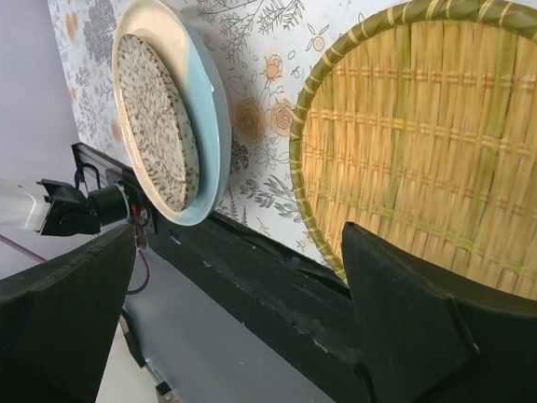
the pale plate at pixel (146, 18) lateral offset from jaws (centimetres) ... left 8
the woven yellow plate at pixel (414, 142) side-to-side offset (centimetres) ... right 9
